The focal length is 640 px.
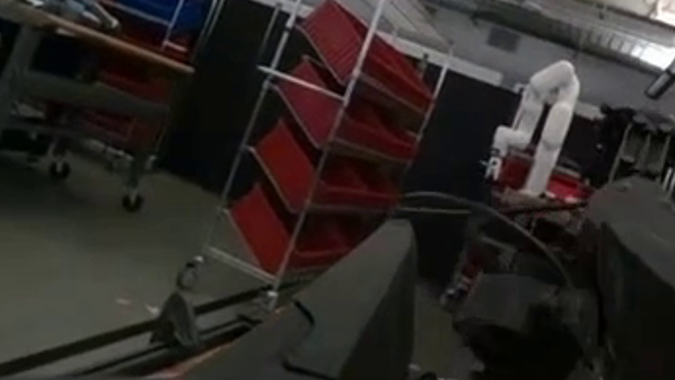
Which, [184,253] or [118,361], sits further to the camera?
[184,253]

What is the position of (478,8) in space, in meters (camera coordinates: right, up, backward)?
(1.064, 1.376, -4.632)

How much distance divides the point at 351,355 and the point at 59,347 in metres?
2.468

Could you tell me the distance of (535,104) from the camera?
9.498ft

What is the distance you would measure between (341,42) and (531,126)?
3.332 feet

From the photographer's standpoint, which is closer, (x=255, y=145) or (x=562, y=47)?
(x=255, y=145)

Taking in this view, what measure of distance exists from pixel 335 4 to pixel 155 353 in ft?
8.903

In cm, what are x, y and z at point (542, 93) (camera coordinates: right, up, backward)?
(97.1, 45.8, -287.1)

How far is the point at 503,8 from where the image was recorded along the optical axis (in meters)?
4.498

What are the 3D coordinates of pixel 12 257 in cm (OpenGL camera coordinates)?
(-131.6, -26.8, -292.7)

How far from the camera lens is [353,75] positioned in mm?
3063

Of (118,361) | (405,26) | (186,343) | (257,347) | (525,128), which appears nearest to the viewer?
(257,347)

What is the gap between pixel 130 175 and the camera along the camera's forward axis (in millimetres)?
4397

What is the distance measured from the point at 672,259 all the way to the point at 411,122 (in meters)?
3.753

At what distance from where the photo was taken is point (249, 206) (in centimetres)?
336.6

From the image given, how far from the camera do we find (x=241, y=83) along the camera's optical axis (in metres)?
4.805

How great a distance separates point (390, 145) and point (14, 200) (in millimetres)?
1980

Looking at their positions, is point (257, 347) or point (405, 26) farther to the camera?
point (405, 26)

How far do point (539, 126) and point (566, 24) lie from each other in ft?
6.000

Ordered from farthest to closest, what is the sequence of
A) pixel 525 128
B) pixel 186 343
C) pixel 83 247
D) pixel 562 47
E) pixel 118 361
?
1. pixel 562 47
2. pixel 83 247
3. pixel 525 128
4. pixel 186 343
5. pixel 118 361

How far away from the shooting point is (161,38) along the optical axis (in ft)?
15.491

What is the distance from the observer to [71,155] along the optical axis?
4806 mm

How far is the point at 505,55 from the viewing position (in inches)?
182.30
